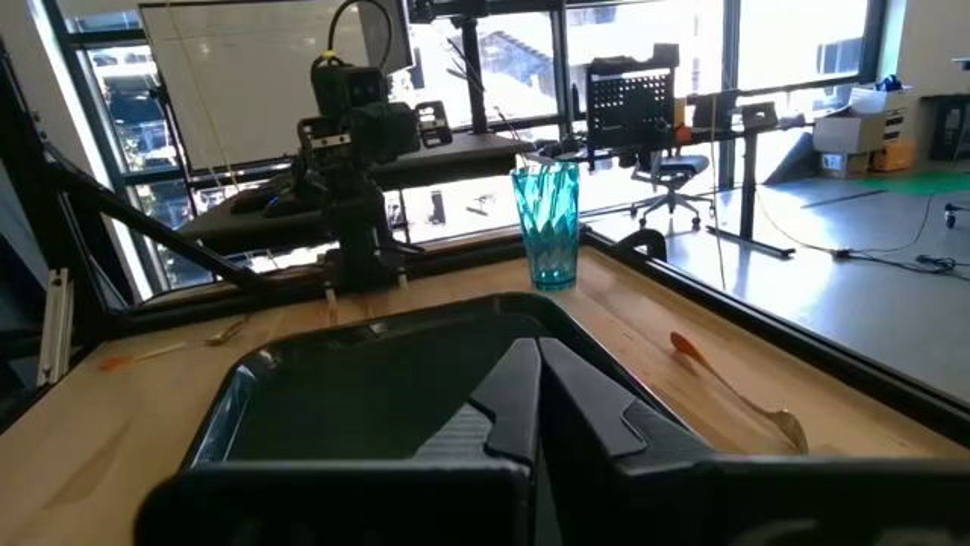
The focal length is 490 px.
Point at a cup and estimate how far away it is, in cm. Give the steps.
Location: (547, 182)
Endpoints: (522, 226), (578, 226)
Apparent size = 578 − 522 = 56 px
Real size ≈ 7.4 cm
Depth = focal length × real size / apparent size = 490 × 7.4 / 56 = 64.8 cm
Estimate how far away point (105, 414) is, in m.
0.478
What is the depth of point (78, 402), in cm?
50.6
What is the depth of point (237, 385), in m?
0.461
